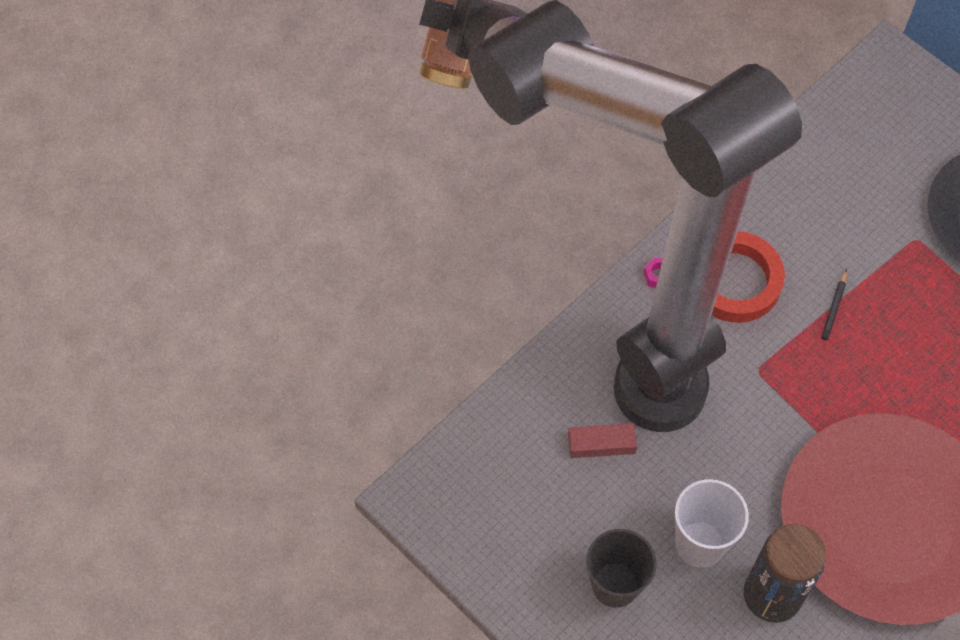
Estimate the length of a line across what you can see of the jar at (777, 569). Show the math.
Physical span ≈ 6.1 cm
Endpoints: (756, 559), (812, 586)
Apparent span = √((812 − 756)² + (586 − 559)²) = 62 px
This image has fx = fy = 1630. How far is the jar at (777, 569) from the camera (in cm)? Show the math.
Distance from the camera = focal length × physical span / apparent span = 1630 × 6.1 / 62 = 160.4 cm
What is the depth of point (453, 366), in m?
2.826
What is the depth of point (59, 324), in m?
2.856
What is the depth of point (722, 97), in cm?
135.5
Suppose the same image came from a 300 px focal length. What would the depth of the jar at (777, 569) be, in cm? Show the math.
Distance from the camera = focal length × physical span / apparent span = 300 × 6.1 / 62 = 29.5 cm
